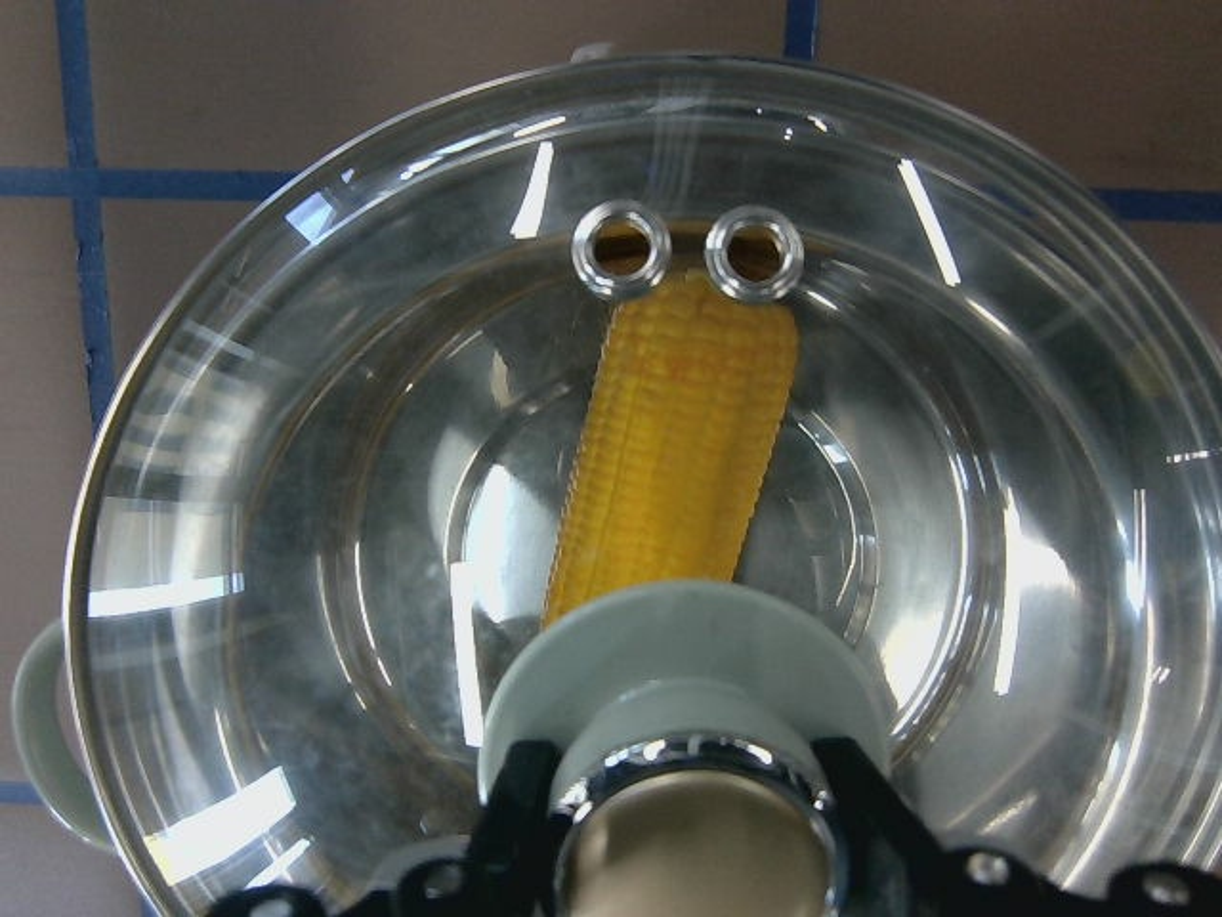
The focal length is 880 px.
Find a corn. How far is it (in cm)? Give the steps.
Position in the image: (694, 381)
Endpoints: (580, 439), (760, 483)
Size in pixels = sqrt((760 - 580)**2 + (483 - 439)**2) = 185 px
Actual size ~ 4.8 cm
Depth = focal length * actual size / size in pixels = 880 * 4.8 / 185 = 22.8 cm
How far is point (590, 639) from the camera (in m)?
0.146
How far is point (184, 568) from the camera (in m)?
0.187
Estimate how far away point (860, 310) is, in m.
0.219
